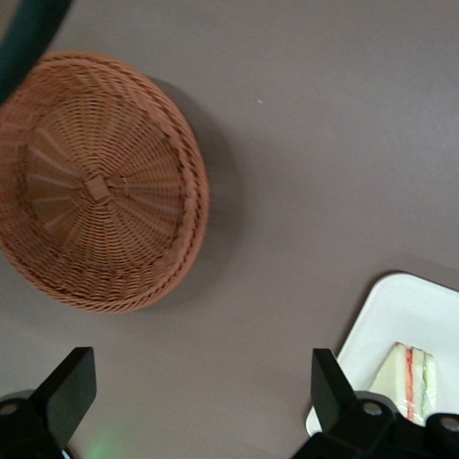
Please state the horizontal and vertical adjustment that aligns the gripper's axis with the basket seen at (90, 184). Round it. 16 cm to the left; 6 cm up
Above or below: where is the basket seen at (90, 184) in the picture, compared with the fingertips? above
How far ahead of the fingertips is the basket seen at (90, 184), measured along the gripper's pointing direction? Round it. 30 cm
